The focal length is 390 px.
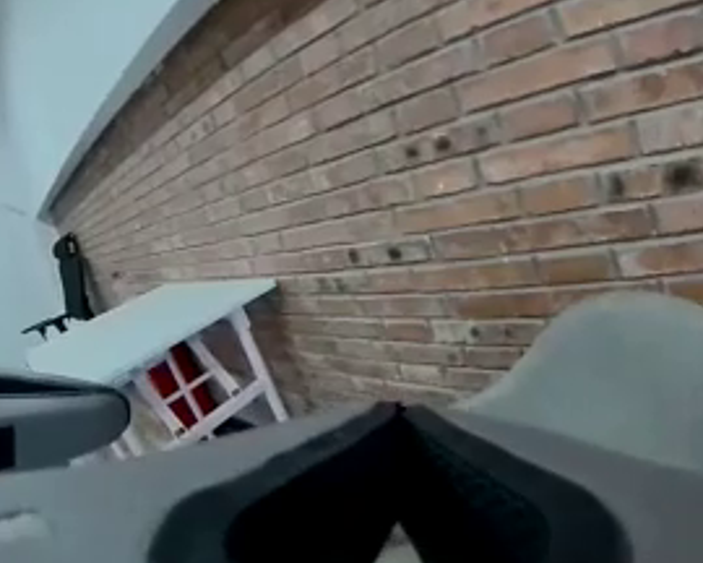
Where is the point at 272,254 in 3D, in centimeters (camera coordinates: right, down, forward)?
(-20.6, -6.8, 101.6)

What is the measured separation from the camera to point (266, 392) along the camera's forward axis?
1049 millimetres

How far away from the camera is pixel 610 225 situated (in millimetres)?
486

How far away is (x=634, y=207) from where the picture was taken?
1.489 feet

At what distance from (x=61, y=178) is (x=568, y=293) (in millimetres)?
2450

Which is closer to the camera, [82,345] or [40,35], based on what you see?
[82,345]

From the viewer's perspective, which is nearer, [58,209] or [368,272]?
[368,272]

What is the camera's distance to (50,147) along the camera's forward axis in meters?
1.721

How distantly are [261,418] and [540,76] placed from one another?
1.472m

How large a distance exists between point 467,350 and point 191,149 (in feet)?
3.022

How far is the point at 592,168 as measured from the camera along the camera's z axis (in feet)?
1.540

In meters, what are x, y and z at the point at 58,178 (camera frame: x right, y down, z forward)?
(-1.634, -0.505, 1.892)

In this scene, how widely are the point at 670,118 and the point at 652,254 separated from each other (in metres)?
0.191

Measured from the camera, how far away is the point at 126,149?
1.387 meters

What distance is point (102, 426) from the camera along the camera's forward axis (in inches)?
6.81

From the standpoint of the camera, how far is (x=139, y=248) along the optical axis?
1.670 metres

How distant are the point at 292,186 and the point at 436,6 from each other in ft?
1.610

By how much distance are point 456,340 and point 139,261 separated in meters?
1.545

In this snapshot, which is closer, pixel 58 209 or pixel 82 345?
pixel 82 345

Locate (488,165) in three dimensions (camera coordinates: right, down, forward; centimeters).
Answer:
(21.0, -17.5, 56.2)

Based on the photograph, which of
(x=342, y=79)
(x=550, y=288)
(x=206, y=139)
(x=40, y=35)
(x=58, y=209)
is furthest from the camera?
(x=58, y=209)

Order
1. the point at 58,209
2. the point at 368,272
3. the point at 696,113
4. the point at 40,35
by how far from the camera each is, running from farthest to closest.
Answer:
the point at 58,209, the point at 40,35, the point at 368,272, the point at 696,113

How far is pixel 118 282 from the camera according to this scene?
7.009 ft
